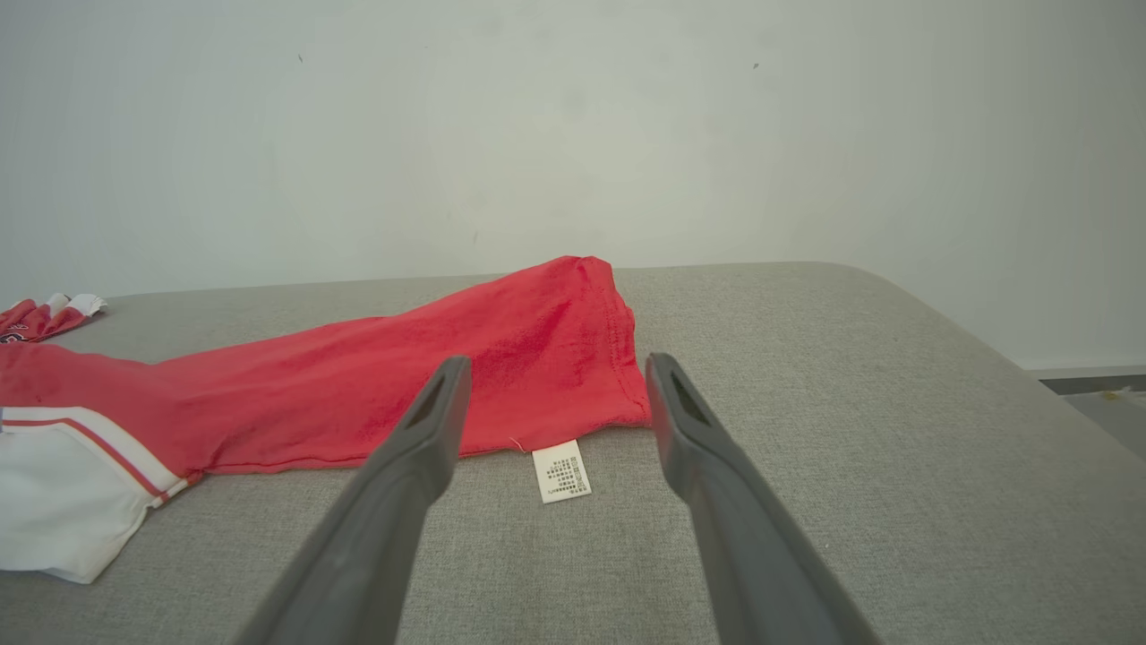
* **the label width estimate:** 0.03 m
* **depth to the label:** 0.24 m
